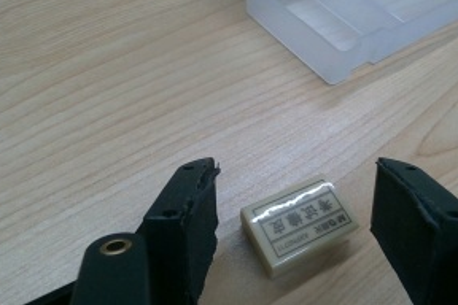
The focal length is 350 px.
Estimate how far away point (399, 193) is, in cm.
8.2
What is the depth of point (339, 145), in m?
0.14
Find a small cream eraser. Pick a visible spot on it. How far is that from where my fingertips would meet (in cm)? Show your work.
Where the fingertips would meet: at (291, 188), depth: about 11.4 cm
Small cream eraser: at (296, 223), depth: about 10.9 cm
Forward = object depth - fingertip depth = 10.9 - 11.4 = -0.5 cm
Right of the fingertips: about 0.1 cm
Down from the fingertips: about 1.1 cm
Straight-line distance = sqrt(forward^2 + right^2 + down^2) = sqrt((-0.5)^2 + 0.1^2 + 1.1^2) = 1.2 cm
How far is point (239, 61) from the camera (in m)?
0.17
